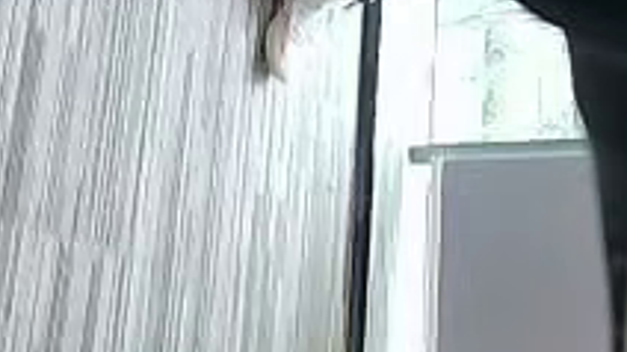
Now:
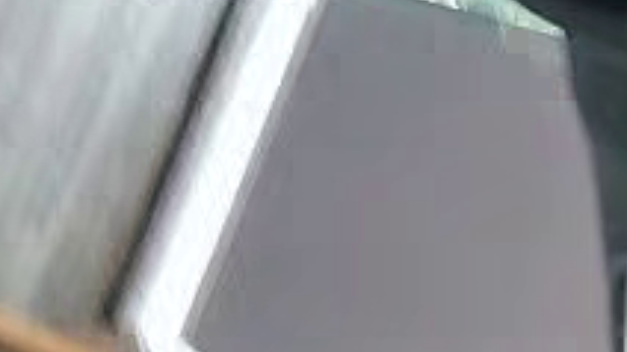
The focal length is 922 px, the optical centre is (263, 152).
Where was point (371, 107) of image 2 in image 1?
[534, 263]
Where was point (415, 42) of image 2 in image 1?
[554, 188]
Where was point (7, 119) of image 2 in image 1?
out of view
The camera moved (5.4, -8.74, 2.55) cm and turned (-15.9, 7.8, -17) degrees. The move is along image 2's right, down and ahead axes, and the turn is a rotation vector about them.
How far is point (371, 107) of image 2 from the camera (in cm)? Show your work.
Same point in image 1: (534, 263)
Lens distortion: small
Corrected for the turn = (534, 263) rotated by (15.9, -7.8, 17) degrees = (397, 63)
Shift in y = 63 - 107 = -44 px
Pixels from centre = 63 - 152 = -89 px
Depth = (focal length * move down - pixels from centre * move ahead) / shift = (922 * (-8.74) - (-89) * 2.55) / (-44) = (-8058.28 - (-226.95)) / (-44) = -7831.33 / (-44) = 178.0 cm
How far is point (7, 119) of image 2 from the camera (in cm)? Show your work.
Same point in image 1: out of view, so can't triangulate
Estimated depth ~ 121.5 cm
